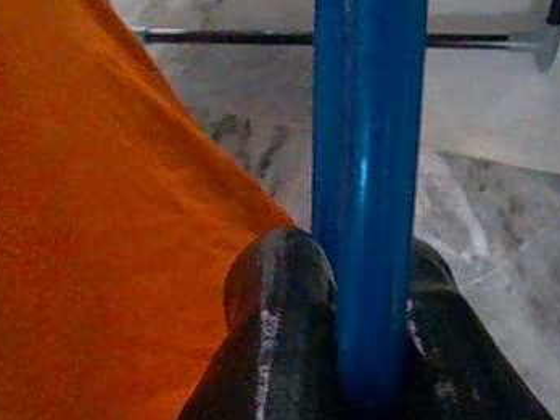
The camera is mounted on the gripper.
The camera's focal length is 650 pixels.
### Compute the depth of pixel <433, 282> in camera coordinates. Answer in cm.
7.3 cm

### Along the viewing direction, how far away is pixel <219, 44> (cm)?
89.4 cm

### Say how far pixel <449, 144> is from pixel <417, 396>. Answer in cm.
76.1 cm

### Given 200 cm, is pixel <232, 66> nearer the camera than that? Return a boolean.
true

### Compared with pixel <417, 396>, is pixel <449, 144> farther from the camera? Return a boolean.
true

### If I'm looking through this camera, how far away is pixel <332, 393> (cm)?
6.3 cm

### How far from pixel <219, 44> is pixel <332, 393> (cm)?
87.0 cm

